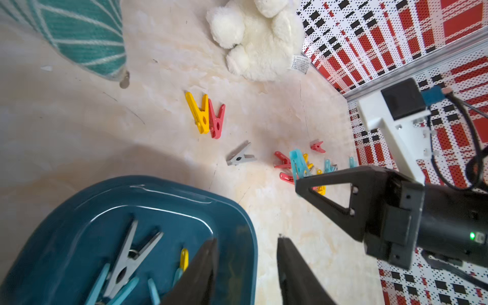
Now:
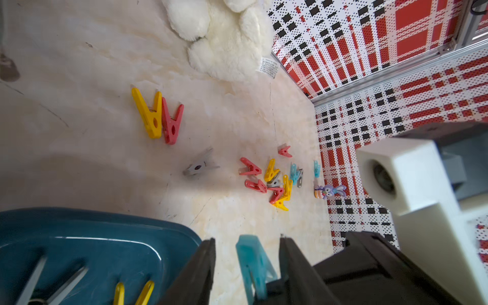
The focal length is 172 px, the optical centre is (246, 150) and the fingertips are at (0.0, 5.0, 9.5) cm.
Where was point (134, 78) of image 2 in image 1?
[187, 84]
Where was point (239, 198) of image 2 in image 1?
[275, 189]
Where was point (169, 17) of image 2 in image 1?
[212, 30]
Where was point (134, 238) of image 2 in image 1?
[193, 213]
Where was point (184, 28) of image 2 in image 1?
[223, 38]
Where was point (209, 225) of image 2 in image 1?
[249, 211]
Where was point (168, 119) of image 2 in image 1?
[213, 117]
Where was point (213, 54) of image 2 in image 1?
[248, 58]
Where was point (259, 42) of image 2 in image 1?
[291, 42]
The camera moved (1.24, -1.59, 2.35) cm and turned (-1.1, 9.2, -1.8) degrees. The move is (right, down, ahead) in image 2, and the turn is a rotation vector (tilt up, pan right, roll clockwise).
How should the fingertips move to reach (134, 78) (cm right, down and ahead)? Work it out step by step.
In image 1: (187, 84)
Lens distortion: small
With the camera's turn undone = (187, 84) rotated by (1.1, -9.2, 1.8) degrees = (156, 73)
Shift in x = 156 - 134 = 22 px
Pixels from centre = 156 - 246 = -90 px
Depth = (focal length * move right - pixels from centre * move ahead) / shift = (172 * 1.24 - (-90) * 2.35) / 22 = (213.28 - (-211.5)) / 22 = 424.78 / 22 = 19.3 cm
Right of the camera ≈ -12.6 cm
Down from the camera ≈ -7.6 cm
From the fingertips = (right, down, depth) - fingertips = (-12.6, -7.6, 19.3) - (0.0, 5.0, 9.5) = (-12.6, -12.6, 9.8) cm
Between the fingers? no
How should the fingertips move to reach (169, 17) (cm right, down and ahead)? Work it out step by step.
In image 1: (212, 30)
Lens distortion: small
With the camera's turn undone = (212, 30) rotated by (1.1, -9.2, 1.8) degrees = (186, 18)
Shift in x = 186 - 169 = 17 px
Pixels from centre = 186 - 246 = -60 px
Depth = (focal length * move right - pixels from centre * move ahead) / shift = (172 * 1.24 - (-60) * 2.35) / 17 = (213.28 - (-141)) / 17 = 354.28 / 17 = 20.8 cm
Right of the camera ≈ -9.3 cm
Down from the camera ≈ -15.2 cm
From the fingertips = (right, down, depth) - fingertips = (-9.3, -15.2, 20.8) - (0.0, 5.0, 9.5) = (-9.3, -20.2, 11.3) cm
Between the fingers? no
